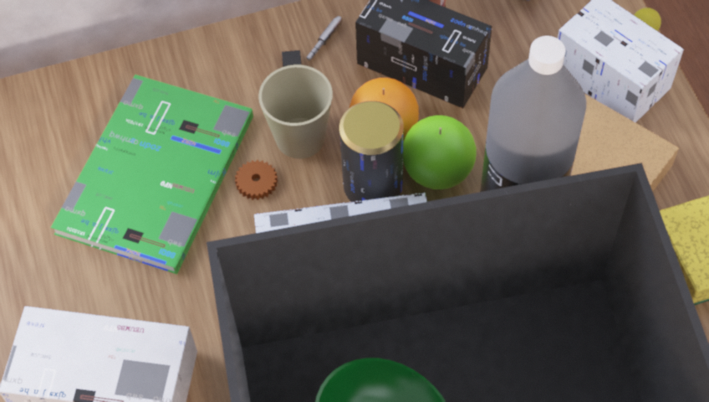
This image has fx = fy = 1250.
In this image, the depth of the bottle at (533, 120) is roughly one hundred thirteen centimetres.
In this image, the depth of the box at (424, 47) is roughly one hundred thirty-nine centimetres.
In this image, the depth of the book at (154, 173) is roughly one hundred thirty-nine centimetres.
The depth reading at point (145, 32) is one hundred fifty-nine centimetres.
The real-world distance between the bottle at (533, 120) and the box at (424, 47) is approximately twenty-nine centimetres.
